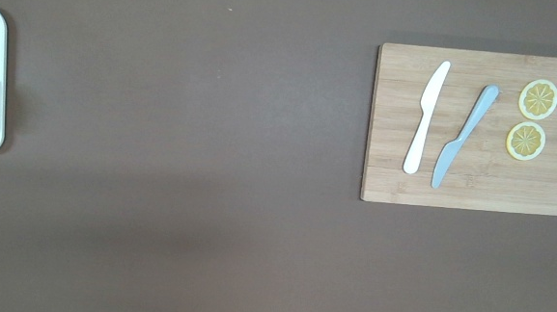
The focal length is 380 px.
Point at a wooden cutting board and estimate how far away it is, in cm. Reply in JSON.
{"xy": [485, 180], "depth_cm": 58.2}
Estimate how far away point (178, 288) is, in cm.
61.9
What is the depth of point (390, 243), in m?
0.612
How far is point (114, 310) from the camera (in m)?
0.624
